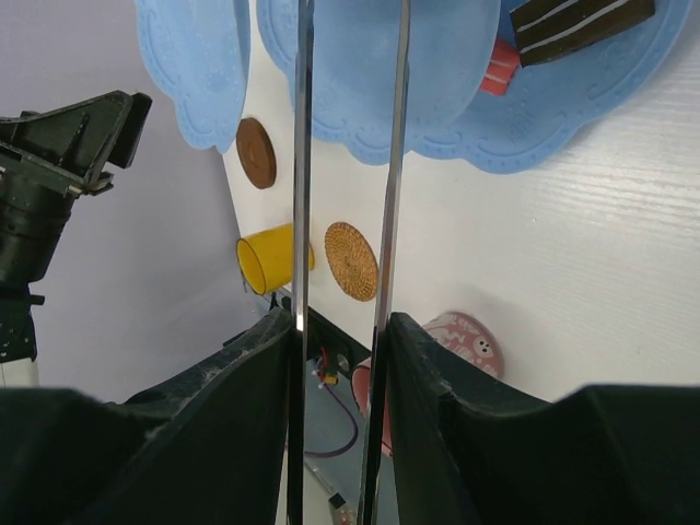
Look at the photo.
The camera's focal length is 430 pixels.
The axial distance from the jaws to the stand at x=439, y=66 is 0.123 meters.
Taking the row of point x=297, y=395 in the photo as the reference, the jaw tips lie above it.
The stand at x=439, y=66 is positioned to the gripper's right.
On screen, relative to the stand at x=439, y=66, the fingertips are lower.
